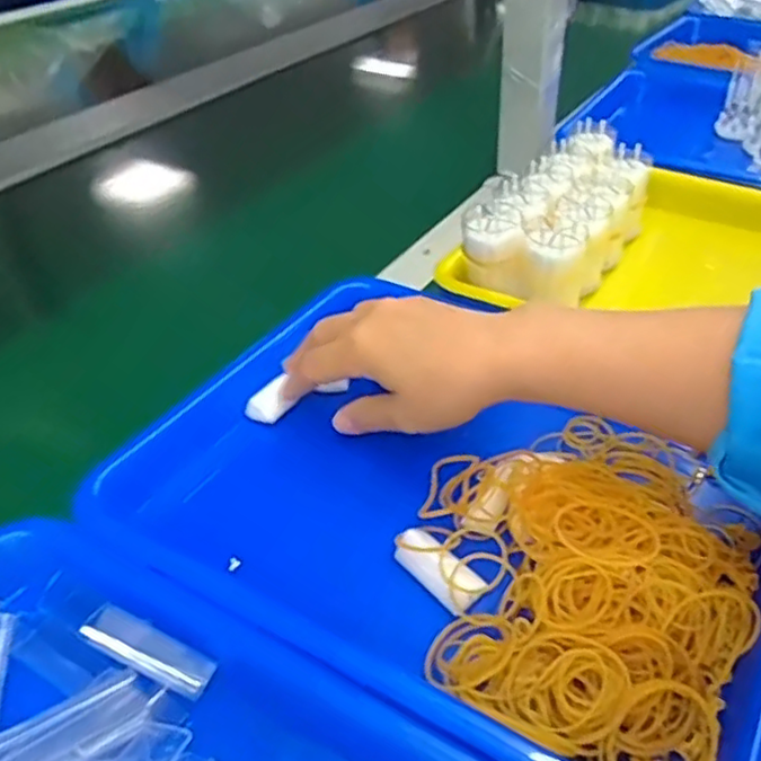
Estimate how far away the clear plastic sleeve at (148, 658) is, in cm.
30.0
